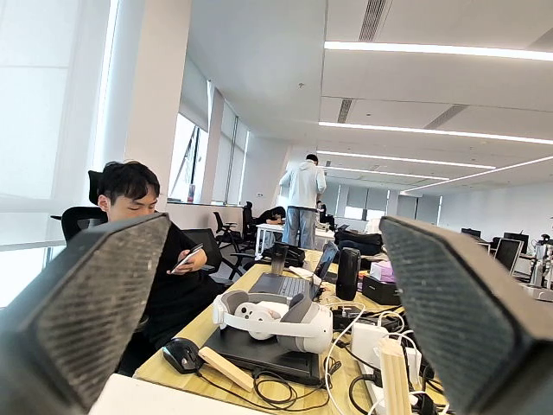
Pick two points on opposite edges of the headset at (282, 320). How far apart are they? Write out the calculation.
True size ≈ 27.9 cm
Endpoints: (214, 312), (331, 326)
Size in the image = sqrt((331 - 214)^2 + (326 - 312)^2) = 118 px
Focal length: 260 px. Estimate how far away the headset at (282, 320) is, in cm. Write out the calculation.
Depth = focal length * true size / size in the image = 260 * 27.9 / 118 = 61.5 cm
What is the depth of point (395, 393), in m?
0.236
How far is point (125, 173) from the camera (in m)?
0.925
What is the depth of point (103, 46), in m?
1.346
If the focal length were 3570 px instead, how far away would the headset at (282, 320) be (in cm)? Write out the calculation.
Depth = focal length * true size / size in the image = 3570 * 27.9 / 118 = 844.1 cm
